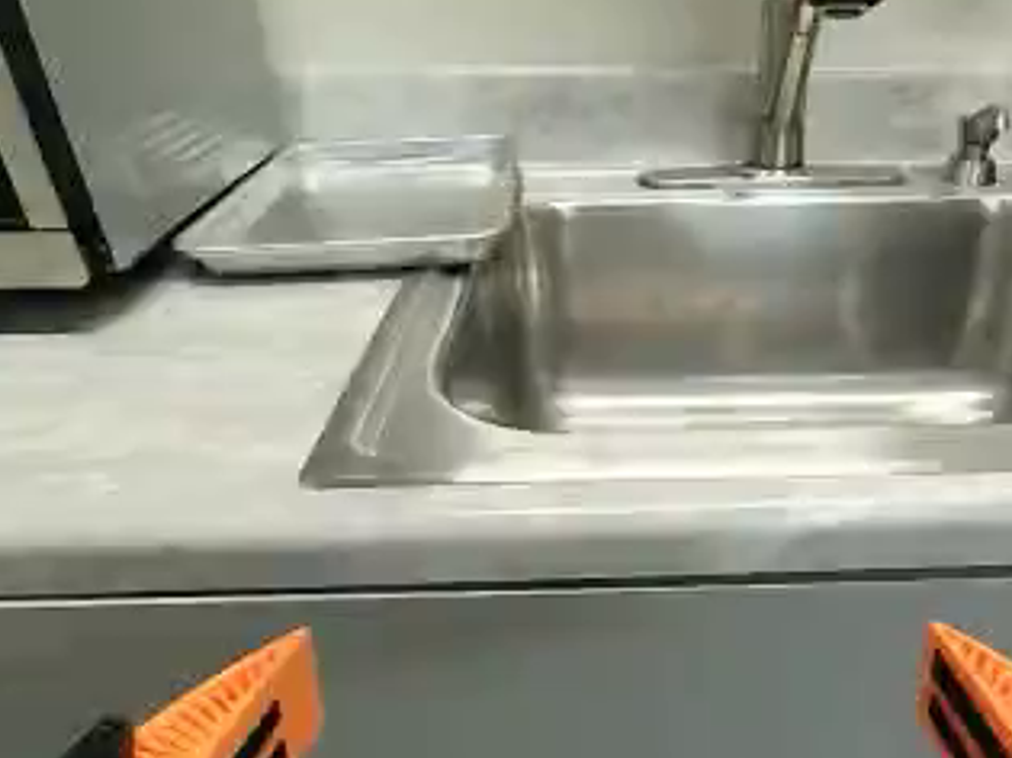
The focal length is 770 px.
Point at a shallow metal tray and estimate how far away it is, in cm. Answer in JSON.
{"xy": [393, 203], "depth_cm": 68.6}
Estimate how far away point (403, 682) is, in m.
0.379
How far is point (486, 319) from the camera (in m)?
0.555
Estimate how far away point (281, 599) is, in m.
0.343
